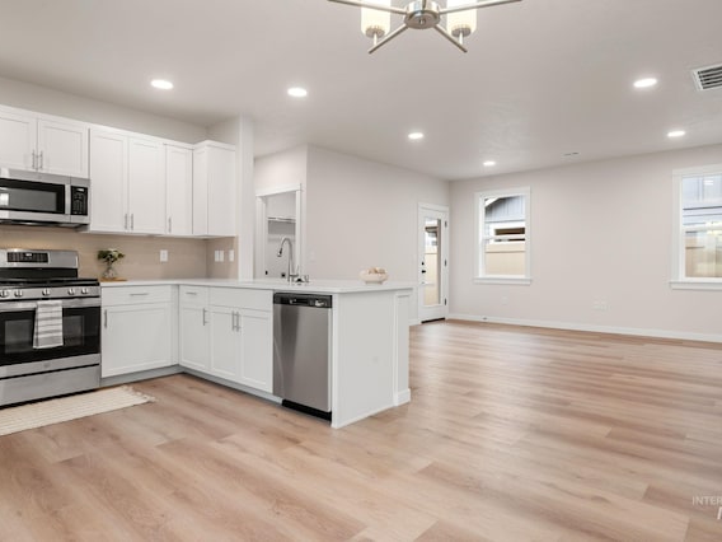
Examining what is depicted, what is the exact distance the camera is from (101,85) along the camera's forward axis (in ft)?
13.5

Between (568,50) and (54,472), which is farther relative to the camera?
(568,50)

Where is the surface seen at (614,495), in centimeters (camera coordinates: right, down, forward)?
(114, 100, 202)

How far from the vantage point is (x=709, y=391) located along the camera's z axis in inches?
144

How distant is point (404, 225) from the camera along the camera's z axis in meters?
7.62

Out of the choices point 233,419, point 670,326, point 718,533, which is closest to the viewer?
point 718,533

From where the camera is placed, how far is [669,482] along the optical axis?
83.9 inches

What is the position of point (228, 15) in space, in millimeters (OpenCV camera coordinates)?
(-848, -1632, 2988)

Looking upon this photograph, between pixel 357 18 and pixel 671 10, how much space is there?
1.96m

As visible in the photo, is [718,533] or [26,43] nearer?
[718,533]

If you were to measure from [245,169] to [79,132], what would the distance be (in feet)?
4.74

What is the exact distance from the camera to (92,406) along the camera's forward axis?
3393mm

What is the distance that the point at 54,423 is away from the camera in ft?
10.0

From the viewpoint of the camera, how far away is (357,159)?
268 inches

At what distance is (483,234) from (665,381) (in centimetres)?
470

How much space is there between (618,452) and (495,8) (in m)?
2.69

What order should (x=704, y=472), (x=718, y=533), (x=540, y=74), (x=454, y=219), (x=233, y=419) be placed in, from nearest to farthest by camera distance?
(x=718, y=533) → (x=704, y=472) → (x=233, y=419) → (x=540, y=74) → (x=454, y=219)

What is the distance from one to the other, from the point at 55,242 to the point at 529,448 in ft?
13.6

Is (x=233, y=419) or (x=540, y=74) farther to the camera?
(x=540, y=74)

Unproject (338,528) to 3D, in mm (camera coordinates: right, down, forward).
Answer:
(-86, 1006, 1809)

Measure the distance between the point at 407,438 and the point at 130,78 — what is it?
363 centimetres

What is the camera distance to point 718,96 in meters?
4.21

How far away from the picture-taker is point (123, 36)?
326cm
